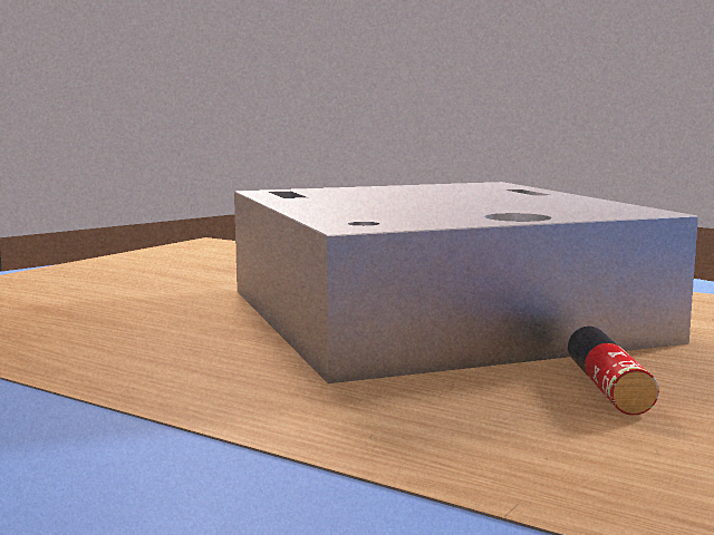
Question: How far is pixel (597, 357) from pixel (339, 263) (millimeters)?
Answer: approx. 112 millimetres

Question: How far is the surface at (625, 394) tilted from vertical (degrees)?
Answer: approx. 0°

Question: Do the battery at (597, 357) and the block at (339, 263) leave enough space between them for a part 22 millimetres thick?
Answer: nope

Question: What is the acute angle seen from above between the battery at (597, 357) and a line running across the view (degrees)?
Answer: approx. 89°

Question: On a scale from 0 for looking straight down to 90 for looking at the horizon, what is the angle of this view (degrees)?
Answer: approx. 79°

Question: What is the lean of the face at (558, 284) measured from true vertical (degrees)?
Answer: approx. 0°

